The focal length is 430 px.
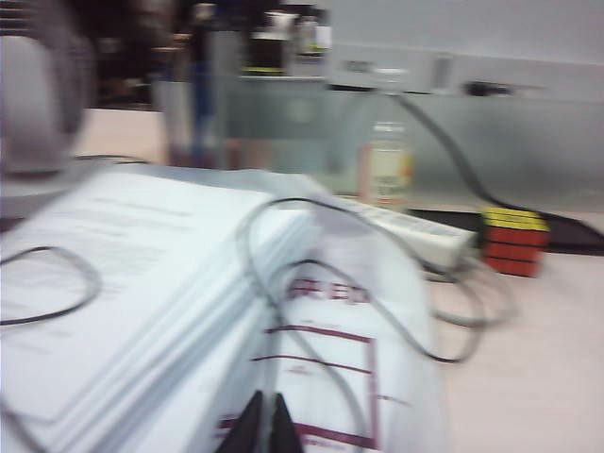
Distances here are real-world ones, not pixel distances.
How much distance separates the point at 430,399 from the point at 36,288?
28.7cm

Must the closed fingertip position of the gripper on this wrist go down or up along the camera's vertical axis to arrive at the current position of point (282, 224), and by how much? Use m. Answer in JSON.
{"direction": "up", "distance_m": 0.041}

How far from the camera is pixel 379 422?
0.272 meters

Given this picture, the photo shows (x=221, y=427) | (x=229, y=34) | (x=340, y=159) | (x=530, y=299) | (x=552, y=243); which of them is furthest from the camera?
(x=340, y=159)

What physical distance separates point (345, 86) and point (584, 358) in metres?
0.648

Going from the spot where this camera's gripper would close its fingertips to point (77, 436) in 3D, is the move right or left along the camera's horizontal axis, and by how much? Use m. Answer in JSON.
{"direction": "left", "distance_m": 0.096}

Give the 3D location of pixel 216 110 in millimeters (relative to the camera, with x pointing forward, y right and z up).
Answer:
(499, -109, 136)

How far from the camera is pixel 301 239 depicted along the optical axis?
0.408 metres

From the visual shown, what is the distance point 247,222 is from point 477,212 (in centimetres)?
39.4

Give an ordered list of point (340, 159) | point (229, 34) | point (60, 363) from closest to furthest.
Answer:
point (60, 363)
point (229, 34)
point (340, 159)

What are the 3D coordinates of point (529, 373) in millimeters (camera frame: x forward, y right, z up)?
(350, 179, -118)

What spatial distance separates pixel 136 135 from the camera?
0.983 meters

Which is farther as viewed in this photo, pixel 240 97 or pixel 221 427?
pixel 240 97

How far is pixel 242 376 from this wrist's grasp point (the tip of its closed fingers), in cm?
20.5

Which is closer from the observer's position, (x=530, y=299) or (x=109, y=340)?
(x=109, y=340)

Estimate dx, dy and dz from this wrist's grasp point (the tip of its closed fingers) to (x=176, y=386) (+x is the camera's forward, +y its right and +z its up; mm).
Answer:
(146, -66, -51)

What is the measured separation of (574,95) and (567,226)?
27.0 cm

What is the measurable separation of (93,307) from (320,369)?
15.8 centimetres

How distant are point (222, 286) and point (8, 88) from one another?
1.168ft

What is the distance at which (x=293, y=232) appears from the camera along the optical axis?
1.284 feet

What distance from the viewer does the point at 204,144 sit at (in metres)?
0.632

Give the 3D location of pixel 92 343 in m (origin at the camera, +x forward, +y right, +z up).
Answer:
(0.250, -0.126, -0.067)

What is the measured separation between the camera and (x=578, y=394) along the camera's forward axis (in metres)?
0.332

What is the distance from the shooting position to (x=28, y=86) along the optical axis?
18.30 inches

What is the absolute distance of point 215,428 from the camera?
0.826ft

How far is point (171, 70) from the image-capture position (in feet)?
2.028
